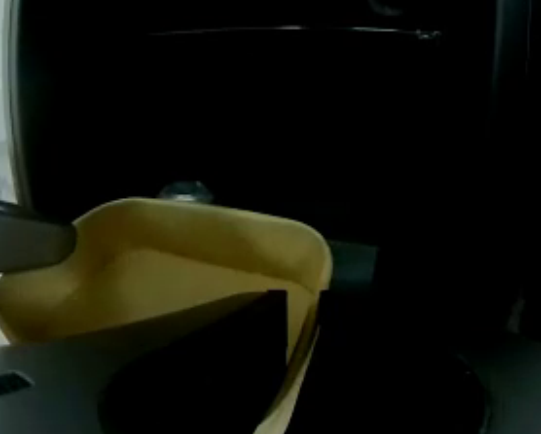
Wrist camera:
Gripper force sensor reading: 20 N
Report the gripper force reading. 20 N
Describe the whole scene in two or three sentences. A yellowish, open container with rounded corners sits in the lower left, with dark gripper parts in front of it and at the left edge. Most of the surroundings are very dark, with a large black area behind it and a thin shiny line near the top. A small, pale, shiny object shows just behind the container's rim.
Can you measure the container seen at (170, 259) to point (302, 250)? 8.8 cm
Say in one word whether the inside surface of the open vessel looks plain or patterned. Plain
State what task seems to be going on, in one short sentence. The gripper seems to be handling or reaching into a yellowish container, though the exact task is unclear.
Please give distance of point (164, 294) from point (230, 232). 5.6 cm
